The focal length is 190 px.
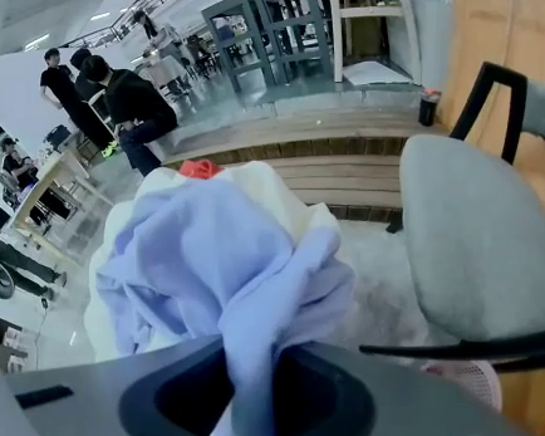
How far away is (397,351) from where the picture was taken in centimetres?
30.1

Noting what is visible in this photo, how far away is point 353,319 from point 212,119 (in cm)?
141.1

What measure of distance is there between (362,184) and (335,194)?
0.384 feet

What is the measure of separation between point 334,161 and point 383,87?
1.882 feet

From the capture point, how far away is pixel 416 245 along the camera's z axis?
24.0 centimetres

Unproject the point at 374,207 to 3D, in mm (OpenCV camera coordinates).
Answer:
(373, -42, 666)

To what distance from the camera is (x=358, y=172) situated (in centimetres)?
78.1

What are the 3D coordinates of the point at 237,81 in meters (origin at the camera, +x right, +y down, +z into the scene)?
(-0.249, -1.129, 1.390)

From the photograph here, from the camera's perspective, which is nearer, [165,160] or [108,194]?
[165,160]

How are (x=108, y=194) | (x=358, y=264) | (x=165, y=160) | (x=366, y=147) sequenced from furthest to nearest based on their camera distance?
1. (x=108, y=194)
2. (x=165, y=160)
3. (x=366, y=147)
4. (x=358, y=264)

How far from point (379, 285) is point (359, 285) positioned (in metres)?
0.067

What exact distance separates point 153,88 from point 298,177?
4.316 feet

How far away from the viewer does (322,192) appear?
2.519ft

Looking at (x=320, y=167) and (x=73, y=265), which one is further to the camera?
(x=73, y=265)

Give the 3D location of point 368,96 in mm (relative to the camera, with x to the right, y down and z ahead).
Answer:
(524, -659, 914)

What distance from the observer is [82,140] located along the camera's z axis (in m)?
2.341

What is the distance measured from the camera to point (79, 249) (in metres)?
1.310

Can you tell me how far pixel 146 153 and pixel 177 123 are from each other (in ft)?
1.283

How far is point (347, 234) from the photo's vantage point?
71.4 centimetres

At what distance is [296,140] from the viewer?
2.953 ft

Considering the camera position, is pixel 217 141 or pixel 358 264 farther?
pixel 217 141

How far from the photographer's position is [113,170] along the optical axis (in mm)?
1943

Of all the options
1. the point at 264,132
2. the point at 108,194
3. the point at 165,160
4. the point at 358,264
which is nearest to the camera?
the point at 358,264
